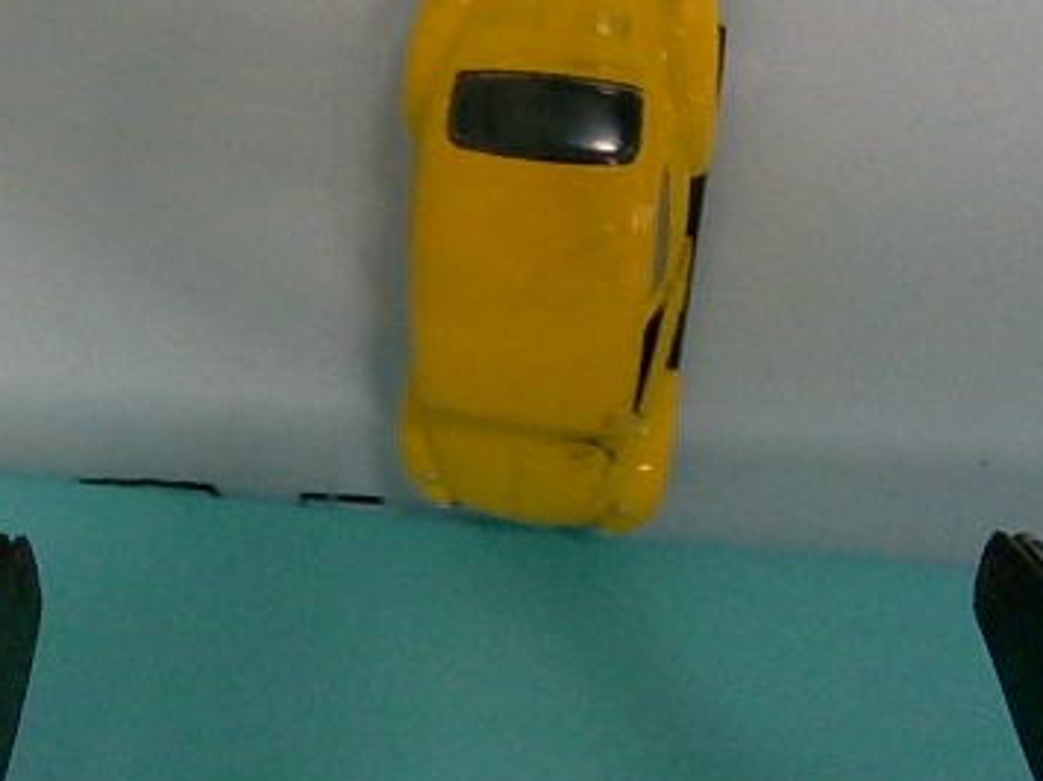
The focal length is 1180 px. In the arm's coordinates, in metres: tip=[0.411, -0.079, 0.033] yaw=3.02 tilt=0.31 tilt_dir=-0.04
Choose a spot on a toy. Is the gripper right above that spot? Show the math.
Toy: at (562, 206)
Going straight down, the gripper lands at: (604, 208)
Gap right in the picture ~ -0.006 m
Gap up in the picture ~ -0.001 m
Picture right, in the arm's axes = (cos(yaw), sin(yaw)) = (cos(3.02), sin(3.02)) = (-0.993, 0.121)
Picture up, in the arm's axes = (-sin(yaw), cos(yaw)) = (-0.121, -0.993)
Move = gap right * picture right + gap up * picture up = -0.006 * (-0.993, 0.121) + (-0.001) * (-0.121, -0.993) = (0.006, 0.000) m
Goal = tip + move = (0.411, -0.079) + (0.006, 0.000) = (0.417, -0.079) m
Distance to move = sqrt(0.006**2 + 0.000**2) = 0.006 m
Lined up (within 0.02 m)? 0.006 < 0.02, so yes
